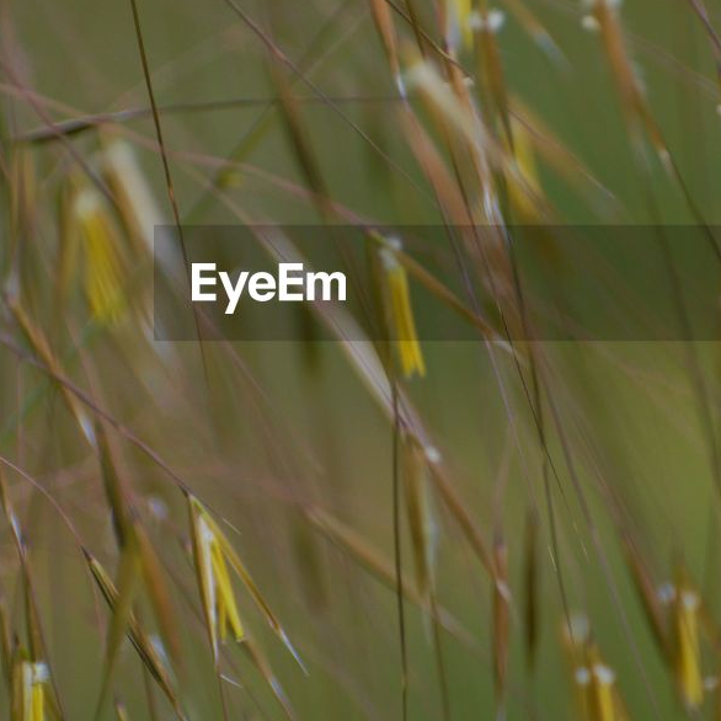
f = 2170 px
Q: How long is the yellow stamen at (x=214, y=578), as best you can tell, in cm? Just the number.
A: 2.4
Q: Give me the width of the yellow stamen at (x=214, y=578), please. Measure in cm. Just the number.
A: 0.5
